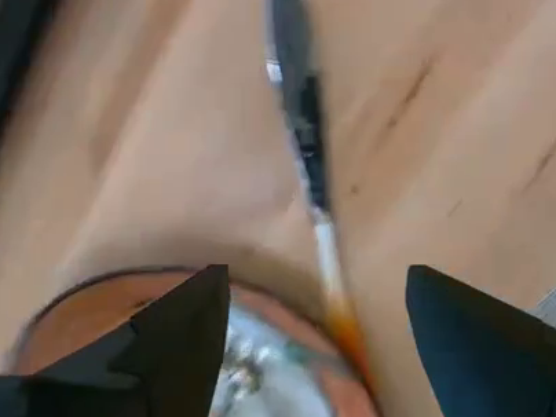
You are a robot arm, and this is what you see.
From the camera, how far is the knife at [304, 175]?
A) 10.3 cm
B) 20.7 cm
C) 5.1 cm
B)
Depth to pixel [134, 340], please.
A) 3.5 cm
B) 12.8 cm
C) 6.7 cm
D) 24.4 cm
C)
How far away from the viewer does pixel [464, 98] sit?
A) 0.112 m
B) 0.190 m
B)
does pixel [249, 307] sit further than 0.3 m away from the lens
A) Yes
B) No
B)
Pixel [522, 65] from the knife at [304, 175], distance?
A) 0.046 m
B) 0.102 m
B)
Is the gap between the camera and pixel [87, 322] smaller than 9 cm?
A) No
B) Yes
A)
